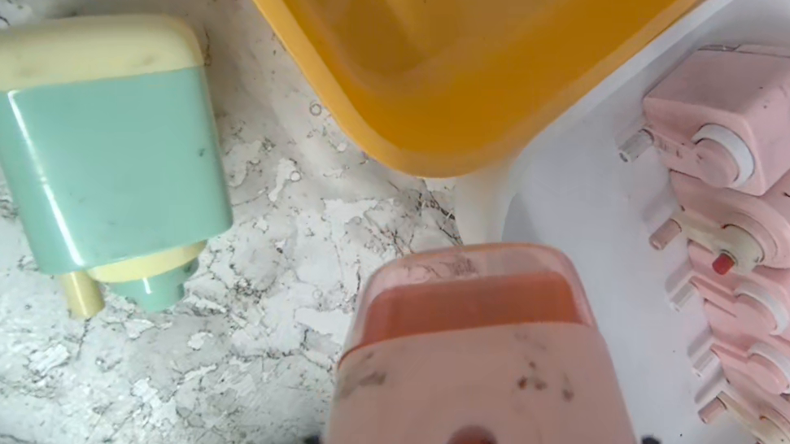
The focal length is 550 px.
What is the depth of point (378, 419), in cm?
7.9
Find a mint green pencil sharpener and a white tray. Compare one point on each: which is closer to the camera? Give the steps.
Mint green pencil sharpener: pixel (94, 101), depth ≈ 14.7 cm
White tray: pixel (582, 202), depth ≈ 33.7 cm
Compare the depths: 14.7 < 33.7
Closer to the camera: mint green pencil sharpener
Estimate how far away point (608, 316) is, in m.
0.372
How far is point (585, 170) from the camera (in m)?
0.332
